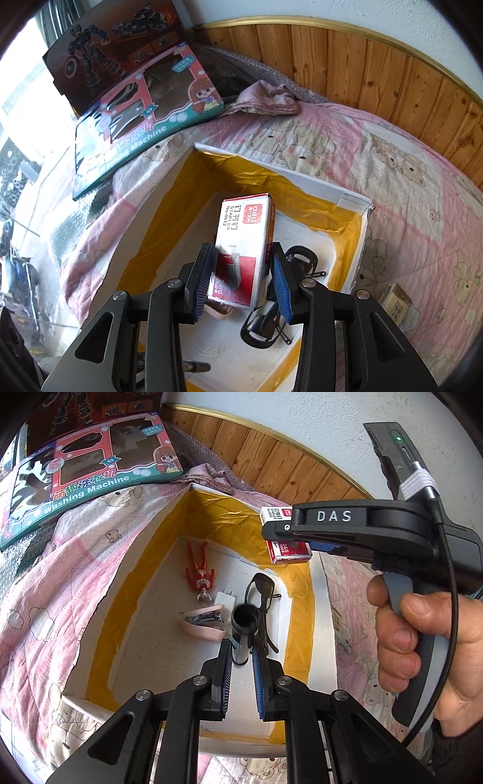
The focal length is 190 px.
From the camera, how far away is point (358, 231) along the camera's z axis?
0.162 meters

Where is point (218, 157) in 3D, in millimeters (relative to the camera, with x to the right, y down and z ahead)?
(-25, -53, 226)

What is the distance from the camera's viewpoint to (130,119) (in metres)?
0.390

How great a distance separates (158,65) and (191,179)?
16.24 inches

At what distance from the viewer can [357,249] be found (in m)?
0.140

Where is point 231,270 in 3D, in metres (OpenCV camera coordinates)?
(-0.005, 0.043, 0.107)

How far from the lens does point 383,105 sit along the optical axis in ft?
0.984

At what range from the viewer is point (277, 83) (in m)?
0.421

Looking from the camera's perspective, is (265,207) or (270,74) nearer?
(265,207)

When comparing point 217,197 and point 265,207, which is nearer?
point 265,207

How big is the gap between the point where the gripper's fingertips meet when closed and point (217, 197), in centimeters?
19.6

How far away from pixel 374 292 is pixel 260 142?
1.141 ft

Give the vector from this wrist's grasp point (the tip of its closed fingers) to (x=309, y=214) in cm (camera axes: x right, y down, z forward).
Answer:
(9.0, -1.8, 9.9)

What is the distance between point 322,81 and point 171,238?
0.484 meters

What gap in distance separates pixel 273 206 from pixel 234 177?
0.455 ft

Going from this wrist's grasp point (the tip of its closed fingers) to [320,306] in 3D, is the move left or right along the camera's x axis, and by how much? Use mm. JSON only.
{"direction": "right", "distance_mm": 32}

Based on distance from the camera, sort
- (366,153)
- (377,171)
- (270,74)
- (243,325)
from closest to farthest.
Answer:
(243,325), (377,171), (366,153), (270,74)

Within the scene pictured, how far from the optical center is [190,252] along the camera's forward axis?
0.283 meters

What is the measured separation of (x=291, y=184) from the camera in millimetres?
197

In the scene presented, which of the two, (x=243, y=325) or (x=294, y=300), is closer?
(x=294, y=300)

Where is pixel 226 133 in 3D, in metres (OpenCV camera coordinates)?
(-0.028, -0.149, 0.397)

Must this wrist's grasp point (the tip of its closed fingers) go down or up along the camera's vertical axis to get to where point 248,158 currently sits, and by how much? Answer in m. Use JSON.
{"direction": "up", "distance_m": 0.081}

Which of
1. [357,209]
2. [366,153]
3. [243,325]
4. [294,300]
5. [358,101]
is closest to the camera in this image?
[294,300]

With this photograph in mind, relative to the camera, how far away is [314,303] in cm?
6.3

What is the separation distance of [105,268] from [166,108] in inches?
15.20

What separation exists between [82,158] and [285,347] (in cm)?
63.8

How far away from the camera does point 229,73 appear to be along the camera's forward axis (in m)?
0.455
